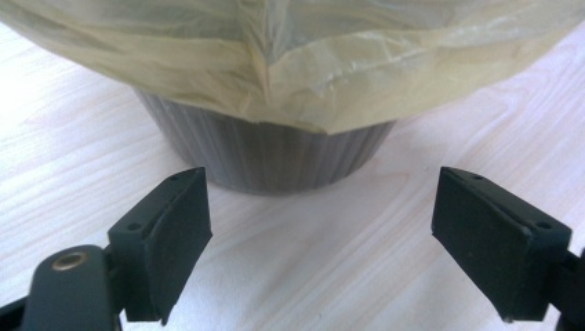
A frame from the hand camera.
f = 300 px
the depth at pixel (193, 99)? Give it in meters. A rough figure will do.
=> The estimated depth of pixel (193, 99) from the camera is 0.09 m.
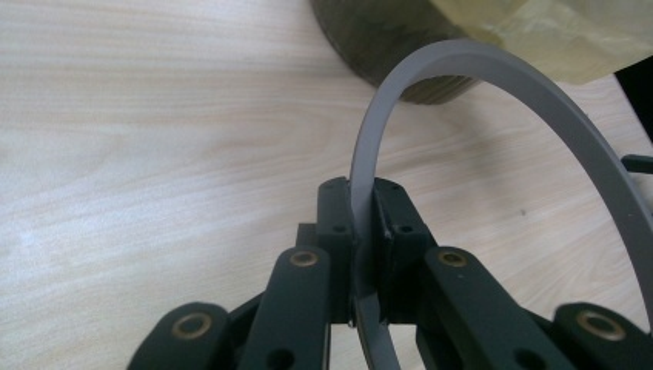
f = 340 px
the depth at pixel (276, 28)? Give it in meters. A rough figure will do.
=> The estimated depth of pixel (276, 28) from the camera is 0.23 m.
